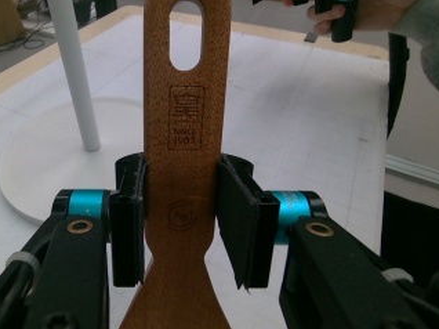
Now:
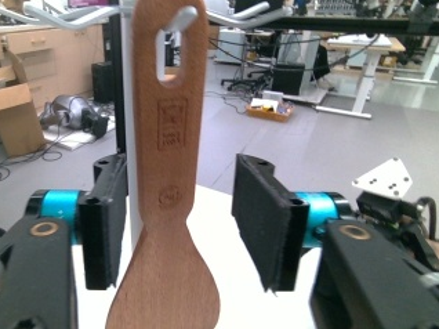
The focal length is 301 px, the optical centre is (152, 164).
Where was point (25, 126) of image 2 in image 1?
[1, 13]
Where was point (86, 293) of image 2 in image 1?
[43, 79]
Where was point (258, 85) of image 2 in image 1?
out of view
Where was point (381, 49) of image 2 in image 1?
out of view
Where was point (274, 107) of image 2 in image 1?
out of view
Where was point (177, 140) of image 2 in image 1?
moved
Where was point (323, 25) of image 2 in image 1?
out of view
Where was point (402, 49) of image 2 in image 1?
out of view
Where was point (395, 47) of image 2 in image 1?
out of view
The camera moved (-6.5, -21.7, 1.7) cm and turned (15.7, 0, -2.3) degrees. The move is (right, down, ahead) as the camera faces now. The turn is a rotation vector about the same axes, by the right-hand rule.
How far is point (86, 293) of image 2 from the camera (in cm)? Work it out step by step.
In image 1: (43, 79)
Lens distortion: small
With the camera's turn undone = (43, 79) rotated by (-15.7, 0, 2.3) degrees = (49, 160)
Parallax in y = 160 - 293 = -133 px
Pixels from centre = 160 - 164 = -4 px
Depth = (focal length * move down - pixels from centre * move ahead) / parallax = (301 * (-21.7) - (-4) * 1.7) / (-133) = (-6531.7 - (-6.8)) / (-133) = -6524.9 / (-133) = 49.1 cm
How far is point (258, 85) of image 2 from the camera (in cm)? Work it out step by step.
In image 1: out of view, so can't triangulate
Estimated depth: about 361.2 cm
